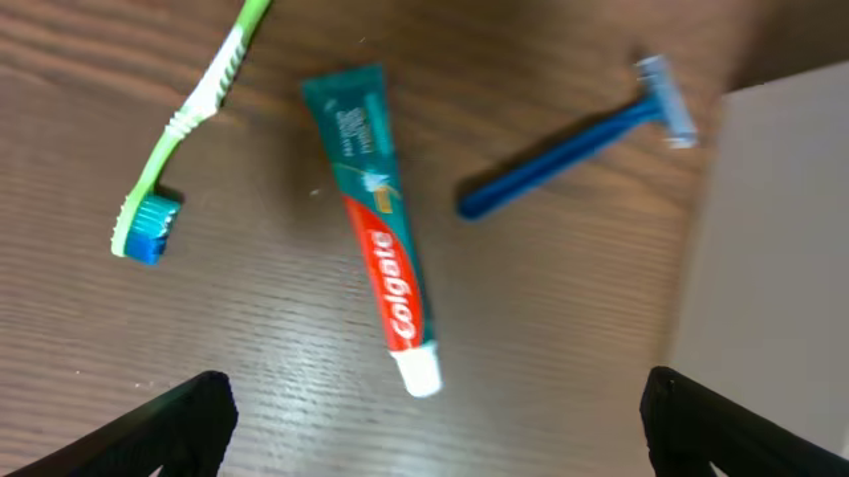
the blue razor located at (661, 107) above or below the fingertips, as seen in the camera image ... above
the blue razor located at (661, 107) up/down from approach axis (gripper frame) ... 3.8 cm up
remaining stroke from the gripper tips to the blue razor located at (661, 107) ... 14.8 cm
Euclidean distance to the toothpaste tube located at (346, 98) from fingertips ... 13.4 cm
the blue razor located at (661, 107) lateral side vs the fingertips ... right
